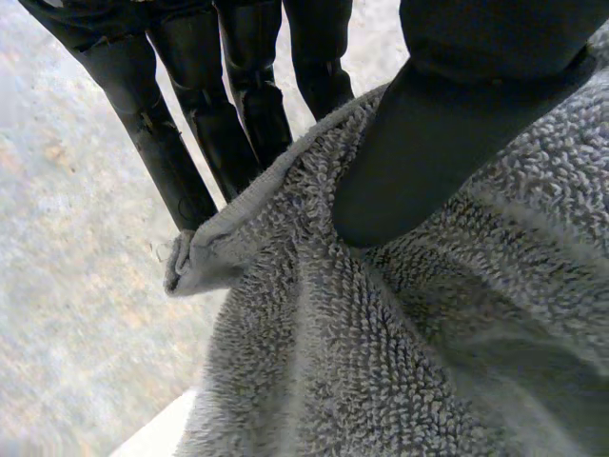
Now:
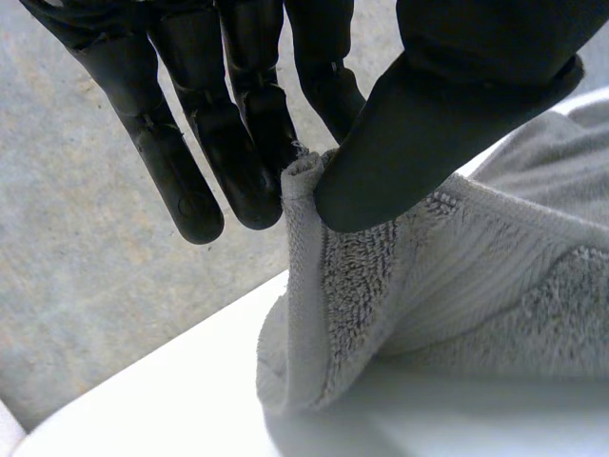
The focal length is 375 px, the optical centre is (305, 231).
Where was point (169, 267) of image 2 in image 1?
[169, 324]
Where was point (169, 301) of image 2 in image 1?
[173, 359]
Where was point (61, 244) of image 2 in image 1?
[53, 320]
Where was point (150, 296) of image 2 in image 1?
[153, 357]
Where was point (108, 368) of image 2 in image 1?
[119, 437]
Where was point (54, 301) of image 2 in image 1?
[54, 379]
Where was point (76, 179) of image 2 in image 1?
[59, 250]
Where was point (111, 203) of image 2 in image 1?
[100, 269]
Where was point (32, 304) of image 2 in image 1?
[31, 386]
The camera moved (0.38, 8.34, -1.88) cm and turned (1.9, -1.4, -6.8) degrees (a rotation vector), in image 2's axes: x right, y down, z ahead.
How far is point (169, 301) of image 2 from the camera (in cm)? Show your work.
Same point in image 1: (173, 359)
Lens distortion: small
Without the rotation = (173, 359) rotated by (-1.9, 1.4, 6.8) degrees = (167, 356)
Parallax in y = 356 - 301 = 55 px
Pixels from centre = 356 - 231 = 125 px
Depth = (focal length × move down - pixels from centre × move ahead) / parallax = (375 × 8.34 - 125 × (-1.88)) / 55 = (3127.5 - (-235)) / 55 = 3362.5 / 55 = 61.1 cm
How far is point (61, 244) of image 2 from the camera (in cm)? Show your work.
Same point in image 1: (53, 320)
Lens distortion: small
Without the rotation = (53, 320) rotated by (-1.9, 1.4, 6.8) degrees = (55, 302)
Parallax in y = 302 - 244 = 58 px
Pixels from centre = 302 - 231 = 71 px
Depth = (focal length × move down - pixels from centre × move ahead) / parallax = (375 × 8.34 - 71 × (-1.88)) / 58 = (3127.5 - (-133.48)) / 58 = 3260.98 / 58 = 56.2 cm
